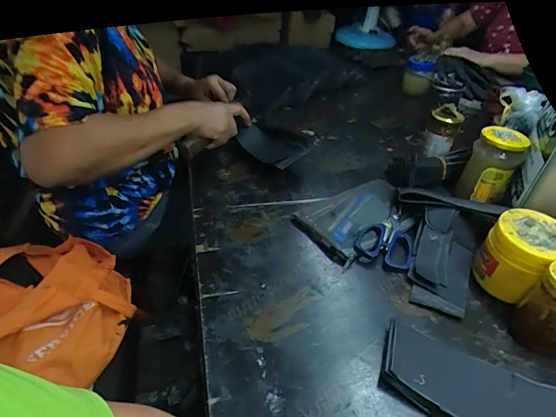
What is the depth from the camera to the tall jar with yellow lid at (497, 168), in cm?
62.3
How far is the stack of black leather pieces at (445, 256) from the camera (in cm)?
53.0
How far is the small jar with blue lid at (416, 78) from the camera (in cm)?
100.4
